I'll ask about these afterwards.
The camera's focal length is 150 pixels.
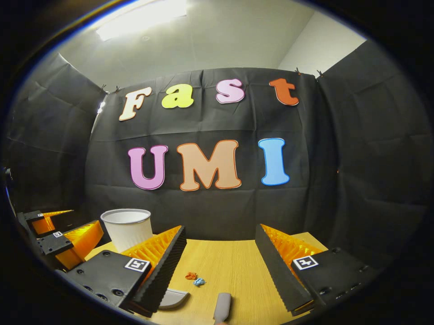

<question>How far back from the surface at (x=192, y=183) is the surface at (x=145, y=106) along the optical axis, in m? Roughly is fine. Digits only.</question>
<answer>0.15</answer>
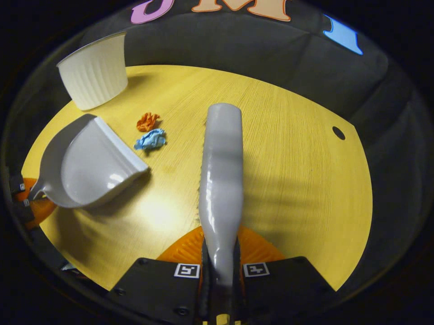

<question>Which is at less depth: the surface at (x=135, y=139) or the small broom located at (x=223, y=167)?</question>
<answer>small broom located at (x=223, y=167)</answer>
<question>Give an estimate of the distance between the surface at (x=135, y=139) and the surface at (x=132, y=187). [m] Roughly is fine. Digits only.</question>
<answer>0.10</answer>
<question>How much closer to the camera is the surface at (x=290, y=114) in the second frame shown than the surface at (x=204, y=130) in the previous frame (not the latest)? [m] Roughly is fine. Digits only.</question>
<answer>0.47</answer>
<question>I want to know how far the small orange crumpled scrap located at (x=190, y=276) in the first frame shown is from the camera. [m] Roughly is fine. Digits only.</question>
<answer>0.34</answer>
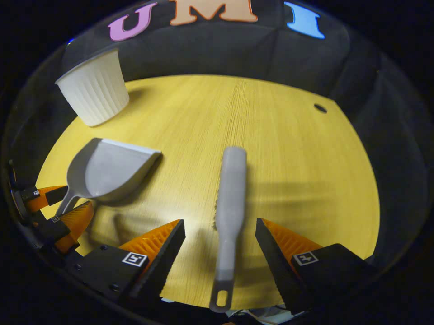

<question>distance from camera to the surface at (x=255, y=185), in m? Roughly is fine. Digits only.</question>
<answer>0.24</answer>
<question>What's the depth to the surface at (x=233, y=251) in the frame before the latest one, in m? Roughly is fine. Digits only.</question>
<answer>0.08</answer>
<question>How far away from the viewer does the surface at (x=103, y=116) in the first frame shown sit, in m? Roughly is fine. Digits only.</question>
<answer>0.86</answer>
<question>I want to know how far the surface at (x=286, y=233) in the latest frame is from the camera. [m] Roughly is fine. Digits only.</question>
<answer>0.10</answer>
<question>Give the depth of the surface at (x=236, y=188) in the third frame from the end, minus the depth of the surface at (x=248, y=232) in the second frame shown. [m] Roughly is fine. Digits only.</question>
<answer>0.58</answer>
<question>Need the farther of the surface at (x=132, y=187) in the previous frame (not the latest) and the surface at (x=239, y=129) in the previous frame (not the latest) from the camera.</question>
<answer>surface at (x=132, y=187) in the previous frame (not the latest)</answer>
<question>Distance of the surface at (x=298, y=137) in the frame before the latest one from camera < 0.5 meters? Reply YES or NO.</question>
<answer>YES.</answer>
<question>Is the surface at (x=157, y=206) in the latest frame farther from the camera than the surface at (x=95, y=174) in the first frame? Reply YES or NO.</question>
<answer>NO.</answer>
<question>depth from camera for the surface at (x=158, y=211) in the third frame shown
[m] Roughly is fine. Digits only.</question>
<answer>0.21</answer>
